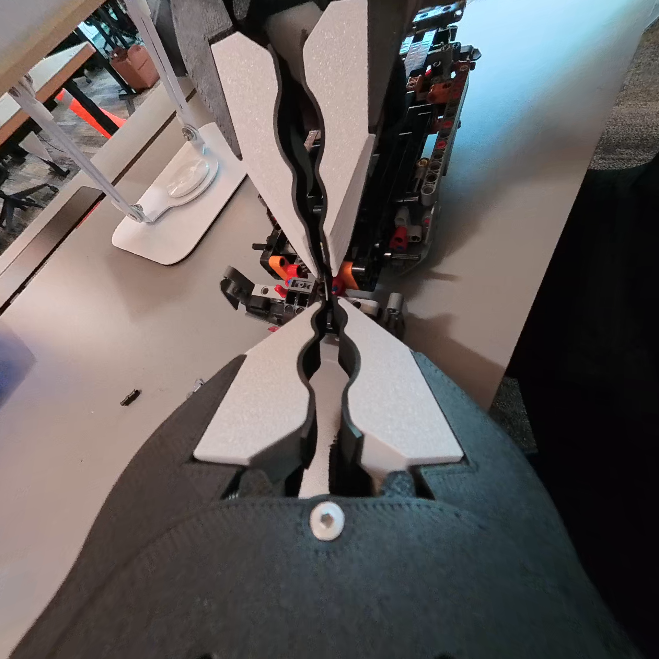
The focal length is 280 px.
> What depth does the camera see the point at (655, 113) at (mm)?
I'd say 983 millimeters.
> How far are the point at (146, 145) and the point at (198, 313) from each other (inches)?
About 16.4 inches.
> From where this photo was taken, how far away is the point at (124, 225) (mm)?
Maybe 366 millimeters.
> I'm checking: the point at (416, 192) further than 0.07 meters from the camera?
yes
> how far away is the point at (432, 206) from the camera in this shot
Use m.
Estimated at 0.165 meters.
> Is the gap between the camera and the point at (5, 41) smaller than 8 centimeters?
no
